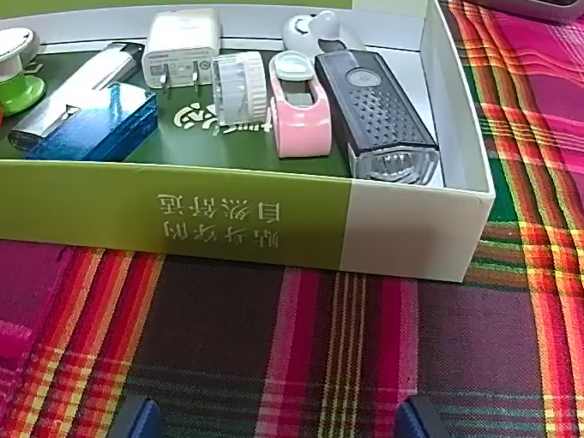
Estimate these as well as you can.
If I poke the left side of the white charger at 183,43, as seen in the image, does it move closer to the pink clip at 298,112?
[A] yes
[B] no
[A]
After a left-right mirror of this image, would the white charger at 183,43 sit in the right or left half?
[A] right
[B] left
[A]
